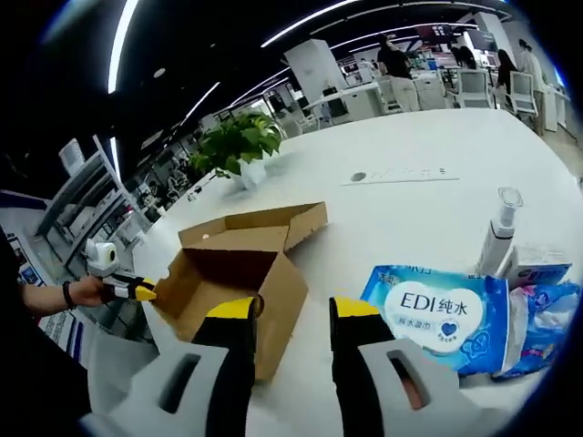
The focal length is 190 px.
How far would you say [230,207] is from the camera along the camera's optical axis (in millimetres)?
699

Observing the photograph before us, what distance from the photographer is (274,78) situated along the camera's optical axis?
15.858ft

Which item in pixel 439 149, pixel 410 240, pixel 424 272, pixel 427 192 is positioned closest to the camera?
pixel 424 272

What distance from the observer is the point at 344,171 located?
508mm

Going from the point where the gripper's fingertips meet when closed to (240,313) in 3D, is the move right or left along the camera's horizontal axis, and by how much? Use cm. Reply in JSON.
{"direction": "left", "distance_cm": 3.7}

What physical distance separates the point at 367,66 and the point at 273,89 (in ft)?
9.610

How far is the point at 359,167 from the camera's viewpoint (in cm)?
48.7

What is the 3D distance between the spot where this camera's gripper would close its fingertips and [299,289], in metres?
0.127

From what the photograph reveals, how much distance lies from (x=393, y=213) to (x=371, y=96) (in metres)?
3.009

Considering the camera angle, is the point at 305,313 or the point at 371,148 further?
the point at 371,148

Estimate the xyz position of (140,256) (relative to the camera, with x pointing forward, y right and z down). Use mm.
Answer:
(894, -936, 255)

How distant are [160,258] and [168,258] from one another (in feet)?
0.358

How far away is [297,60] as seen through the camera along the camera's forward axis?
414.0cm

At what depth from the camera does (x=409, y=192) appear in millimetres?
326

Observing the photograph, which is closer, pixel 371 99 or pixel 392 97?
pixel 392 97

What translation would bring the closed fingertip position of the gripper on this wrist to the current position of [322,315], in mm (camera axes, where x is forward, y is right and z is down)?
(103, 28, 80)

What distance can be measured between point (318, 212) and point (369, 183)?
0.181m

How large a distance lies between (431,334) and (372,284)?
0.090 m

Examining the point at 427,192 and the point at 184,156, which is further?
the point at 184,156

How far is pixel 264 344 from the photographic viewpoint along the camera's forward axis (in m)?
0.178

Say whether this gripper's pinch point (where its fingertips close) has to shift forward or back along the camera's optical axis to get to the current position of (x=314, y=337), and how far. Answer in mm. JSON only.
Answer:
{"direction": "forward", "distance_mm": 81}

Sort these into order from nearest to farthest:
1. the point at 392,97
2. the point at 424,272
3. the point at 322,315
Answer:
the point at 424,272
the point at 322,315
the point at 392,97

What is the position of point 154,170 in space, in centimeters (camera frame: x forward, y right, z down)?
(479.4, -434.2, -139.8)

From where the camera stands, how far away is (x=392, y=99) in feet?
6.825

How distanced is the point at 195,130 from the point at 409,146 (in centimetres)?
650.1

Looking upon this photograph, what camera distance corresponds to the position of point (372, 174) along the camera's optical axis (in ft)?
1.425

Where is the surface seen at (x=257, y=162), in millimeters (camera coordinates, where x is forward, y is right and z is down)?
(738, -140, -210)
